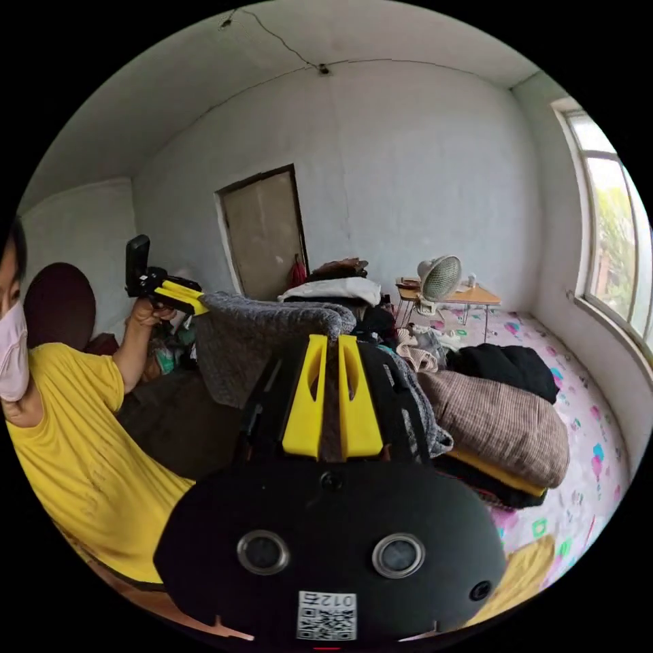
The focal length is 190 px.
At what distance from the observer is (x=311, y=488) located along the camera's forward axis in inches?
1.64

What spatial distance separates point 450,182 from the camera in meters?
1.372

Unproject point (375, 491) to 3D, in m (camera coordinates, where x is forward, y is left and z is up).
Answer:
(0.041, -0.013, -0.043)

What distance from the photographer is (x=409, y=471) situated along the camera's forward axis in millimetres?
45

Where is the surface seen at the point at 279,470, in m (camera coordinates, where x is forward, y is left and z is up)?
(0.046, 0.014, -0.040)

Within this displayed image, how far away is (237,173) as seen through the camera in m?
1.761

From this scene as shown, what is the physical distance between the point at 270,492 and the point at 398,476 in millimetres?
36

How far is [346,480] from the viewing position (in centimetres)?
4.4

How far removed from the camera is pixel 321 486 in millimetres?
43

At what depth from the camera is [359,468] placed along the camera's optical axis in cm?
4.7

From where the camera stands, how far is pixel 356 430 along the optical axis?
0.210ft

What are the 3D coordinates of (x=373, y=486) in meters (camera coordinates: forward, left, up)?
(0.042, -0.013, -0.042)

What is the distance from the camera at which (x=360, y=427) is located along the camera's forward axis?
0.212ft
